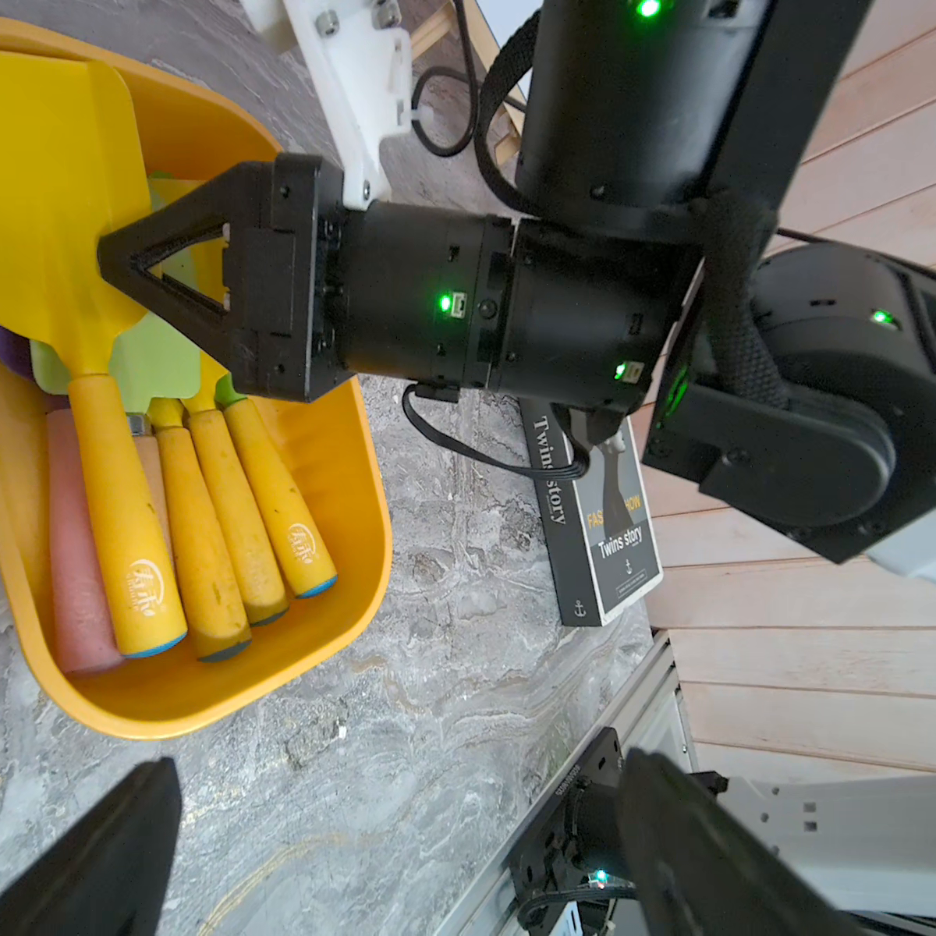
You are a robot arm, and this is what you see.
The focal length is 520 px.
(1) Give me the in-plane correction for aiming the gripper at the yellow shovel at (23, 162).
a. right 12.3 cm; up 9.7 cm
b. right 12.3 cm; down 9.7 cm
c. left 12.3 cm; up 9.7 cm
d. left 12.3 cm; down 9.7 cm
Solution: c
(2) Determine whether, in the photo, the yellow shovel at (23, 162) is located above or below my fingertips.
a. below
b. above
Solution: b
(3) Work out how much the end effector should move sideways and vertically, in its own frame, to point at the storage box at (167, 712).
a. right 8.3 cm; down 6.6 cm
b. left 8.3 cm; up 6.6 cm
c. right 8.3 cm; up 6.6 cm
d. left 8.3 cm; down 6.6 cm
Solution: d
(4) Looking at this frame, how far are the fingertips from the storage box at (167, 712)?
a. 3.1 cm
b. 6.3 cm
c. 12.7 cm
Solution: c
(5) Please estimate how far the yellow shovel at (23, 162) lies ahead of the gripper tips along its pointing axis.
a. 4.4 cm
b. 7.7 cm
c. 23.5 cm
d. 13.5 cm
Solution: d
